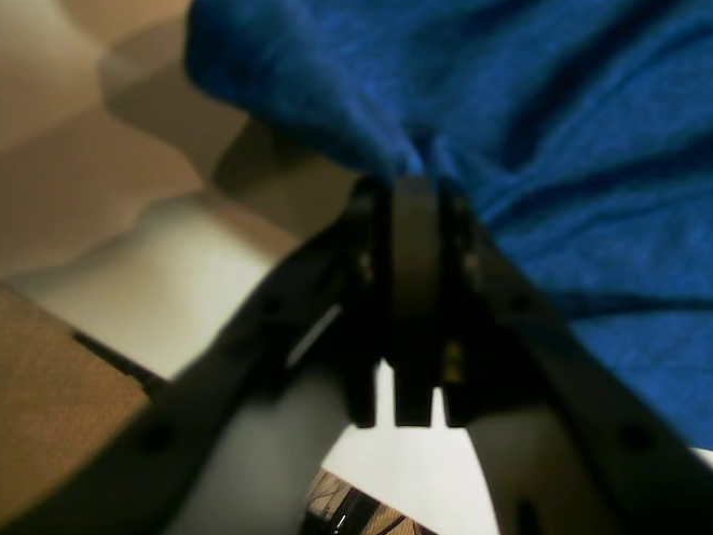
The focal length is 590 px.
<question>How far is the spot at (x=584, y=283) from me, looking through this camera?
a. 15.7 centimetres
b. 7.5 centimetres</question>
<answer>a</answer>
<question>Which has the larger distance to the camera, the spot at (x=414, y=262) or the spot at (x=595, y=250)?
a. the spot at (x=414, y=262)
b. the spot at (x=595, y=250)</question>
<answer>b</answer>
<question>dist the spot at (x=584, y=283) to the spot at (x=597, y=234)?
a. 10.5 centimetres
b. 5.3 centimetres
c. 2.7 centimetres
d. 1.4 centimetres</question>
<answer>d</answer>
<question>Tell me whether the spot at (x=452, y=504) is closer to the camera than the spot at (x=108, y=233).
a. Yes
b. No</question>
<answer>b</answer>
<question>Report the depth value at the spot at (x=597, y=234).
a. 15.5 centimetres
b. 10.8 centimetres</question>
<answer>a</answer>
